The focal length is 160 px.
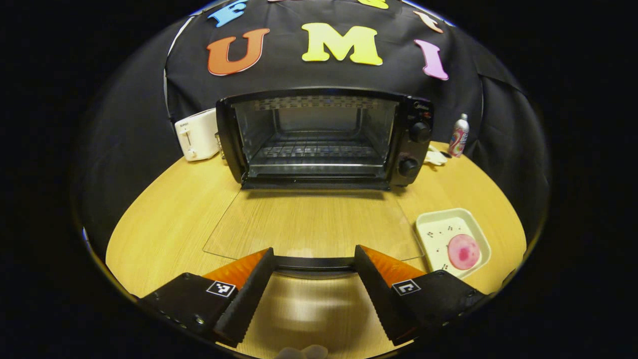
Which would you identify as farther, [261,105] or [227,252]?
[261,105]

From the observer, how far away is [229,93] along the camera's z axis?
1.790 feet

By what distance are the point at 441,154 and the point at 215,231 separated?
64.6cm

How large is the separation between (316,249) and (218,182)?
29.2cm

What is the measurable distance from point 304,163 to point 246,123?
140 millimetres

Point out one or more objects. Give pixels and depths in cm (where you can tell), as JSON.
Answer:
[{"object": "spray can", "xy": [458, 135]}, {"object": "pale square tray", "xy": [439, 215], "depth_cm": 22.3}, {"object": "white toaster", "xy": [198, 135], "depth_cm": 36.6}, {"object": "black electric oven", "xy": [324, 139]}]

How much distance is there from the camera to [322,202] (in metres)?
0.28

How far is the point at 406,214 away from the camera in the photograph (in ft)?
0.80

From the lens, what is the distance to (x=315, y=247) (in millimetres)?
203

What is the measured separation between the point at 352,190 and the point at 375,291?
23.9 cm

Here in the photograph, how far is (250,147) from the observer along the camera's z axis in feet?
0.95

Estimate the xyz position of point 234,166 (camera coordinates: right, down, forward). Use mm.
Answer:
(-156, -29, 267)

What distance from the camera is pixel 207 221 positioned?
0.23 m

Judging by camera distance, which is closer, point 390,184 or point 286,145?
point 390,184

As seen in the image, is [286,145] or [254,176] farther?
[286,145]

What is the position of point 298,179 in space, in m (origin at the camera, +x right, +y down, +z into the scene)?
(-0.038, -0.001, 0.287)

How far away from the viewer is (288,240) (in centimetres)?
21.4

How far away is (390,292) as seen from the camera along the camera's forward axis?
6.3 cm
